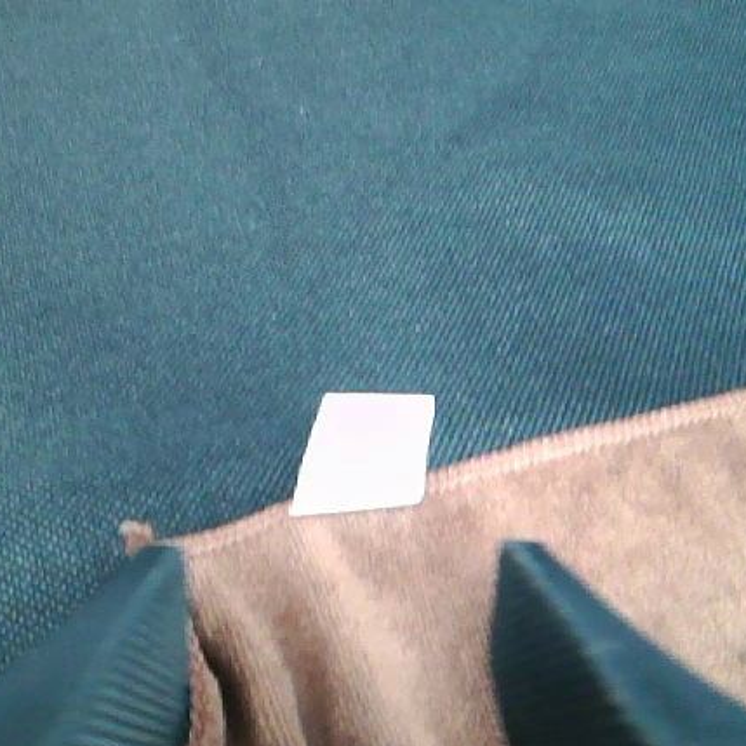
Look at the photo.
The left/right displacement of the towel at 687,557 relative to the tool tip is 8 centimeters right.
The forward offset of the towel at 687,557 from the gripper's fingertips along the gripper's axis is 6 centimeters.
